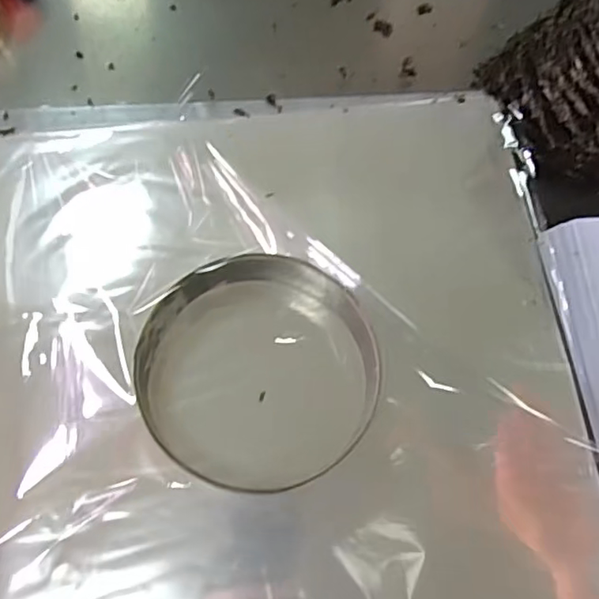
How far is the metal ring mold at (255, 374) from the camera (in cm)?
44.2
